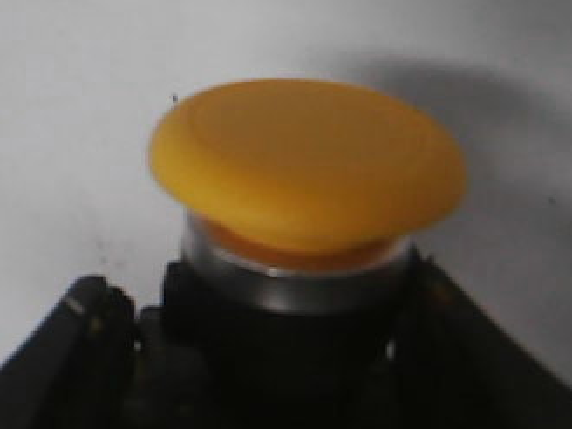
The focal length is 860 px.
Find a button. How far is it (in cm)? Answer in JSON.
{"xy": [313, 168], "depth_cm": 9.8}
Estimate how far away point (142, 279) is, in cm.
18.5
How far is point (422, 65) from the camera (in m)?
0.160
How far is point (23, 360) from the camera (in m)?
0.090
